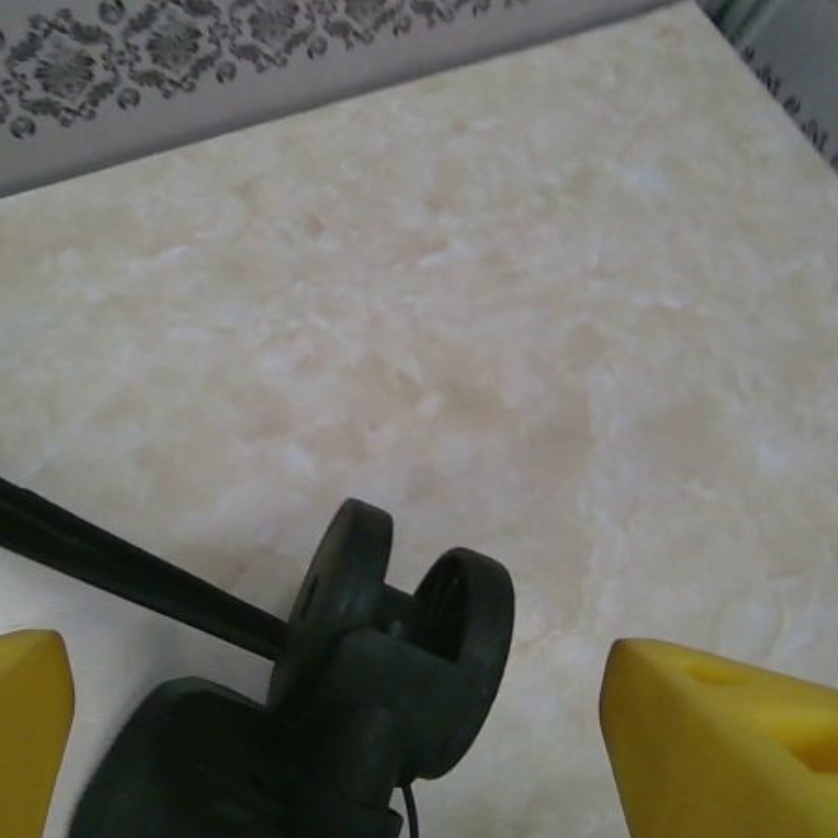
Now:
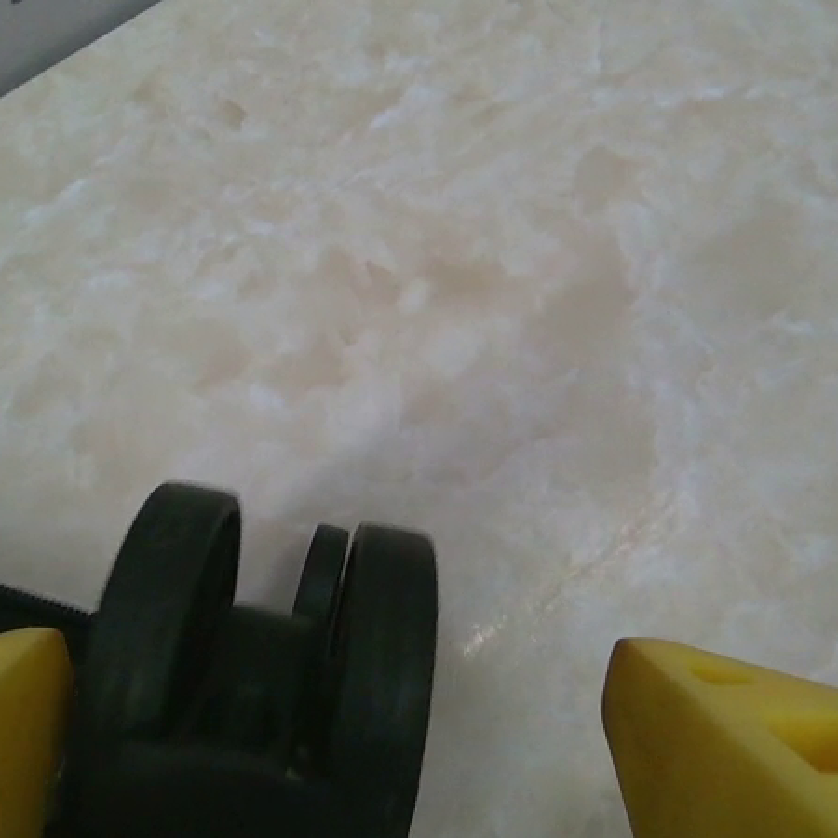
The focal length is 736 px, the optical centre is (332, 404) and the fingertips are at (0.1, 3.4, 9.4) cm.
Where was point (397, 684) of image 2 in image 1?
[492, 640]
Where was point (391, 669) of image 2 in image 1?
[491, 626]
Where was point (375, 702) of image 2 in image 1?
[482, 651]
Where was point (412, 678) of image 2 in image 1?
[499, 642]
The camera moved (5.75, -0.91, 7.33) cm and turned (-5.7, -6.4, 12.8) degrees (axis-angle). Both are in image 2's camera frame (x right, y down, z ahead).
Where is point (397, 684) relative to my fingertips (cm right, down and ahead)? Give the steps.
Same point in image 1: (492, 640)
Lens distortion: small
Corrected for the turn = (492, 640) rotated by (5.7, 6.4, -12.8) degrees = (616, 518)
Parallax in x = 616 − 397 = 219 px
Pixels from centre = 616 − 332 = 284 px
Depth = (focal length × move right − pixels from centre × move ahead) ÷ parallax = (736 × 5.75 − 284 × 7.33) ÷ 219 = (4232 − 2081.72) ÷ 219 = 2150.28 ÷ 219 = 9.8 cm
Right of the camera = (x − centre x) × depth ÷ focal length = (397 − 332) × 9.8 ÷ 736 = 0.9 cm
Down from the camera = (y − centre y) × depth ÷ focal length = (684 − 404) × 9.8 ÷ 736 = 3.7 cm
From the fingertips = (right, down, depth) − fingertips = (0.9, 3.7, 9.8) − (0.1, 3.4, 9.4) = (0.8, 0.3, 0.4) cm
If I closed now, would that point be between the fingertips? yes
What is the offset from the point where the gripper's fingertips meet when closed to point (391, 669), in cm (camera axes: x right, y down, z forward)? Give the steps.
Same point in image 1: (491, 626)
Lens distortion: small
Corrected for the turn = (491, 626) rotated by (5.7, 6.4, -12.8) degrees = (613, 505)
Parallax in x = 613 − 391 = 222 px
Pixels from centre = 613 − 332 = 281 px
Depth = (focal length × move right − pixels from centre × move ahead) ÷ parallax = (736 × 5.75 − 281 × 7.33) ÷ 222 = (4232 − 2059.73) ÷ 222 = 2172.27 ÷ 222 = 9.8 cm
Right of the camera = (x − centre x) × depth ÷ focal length = (391 − 332) × 9.8 ÷ 736 = 0.8 cm
Down from the camera = (y − centre y) × depth ÷ focal length = (669 − 404) × 9.8 ÷ 736 = 3.5 cm
From the fingertips = (right, down, depth) − fingertips = (0.8, 3.5, 9.8) − (0.1, 3.4, 9.4) = (0.7, 0.1, 0.4) cm
If I closed now, would that point be between the fingertips? yes
